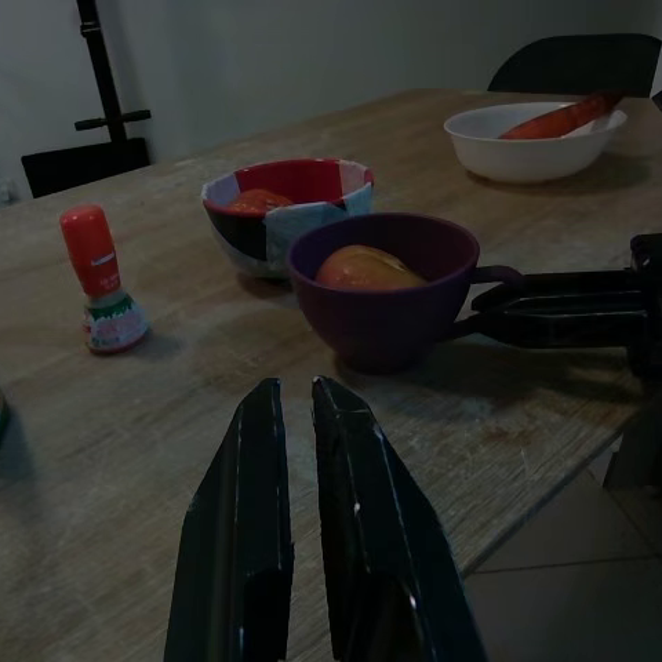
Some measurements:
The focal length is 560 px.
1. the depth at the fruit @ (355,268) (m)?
around 0.30m
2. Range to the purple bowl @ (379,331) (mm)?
around 277mm
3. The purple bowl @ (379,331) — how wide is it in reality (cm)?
around 10cm
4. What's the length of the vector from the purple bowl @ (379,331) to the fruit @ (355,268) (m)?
around 0.04m
